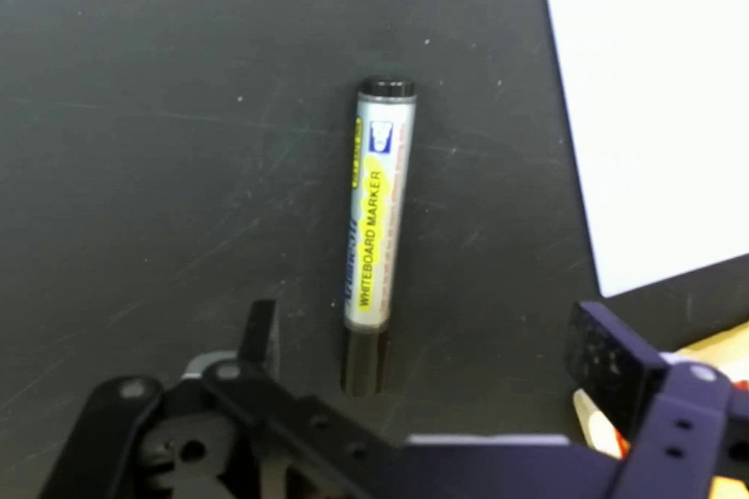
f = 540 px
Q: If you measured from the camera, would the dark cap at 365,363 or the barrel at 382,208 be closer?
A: barrel
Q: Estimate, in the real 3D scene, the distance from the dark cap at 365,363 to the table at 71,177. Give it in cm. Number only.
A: 13.3
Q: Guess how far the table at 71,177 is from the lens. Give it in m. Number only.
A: 0.196
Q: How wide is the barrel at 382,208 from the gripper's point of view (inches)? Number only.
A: 0.7
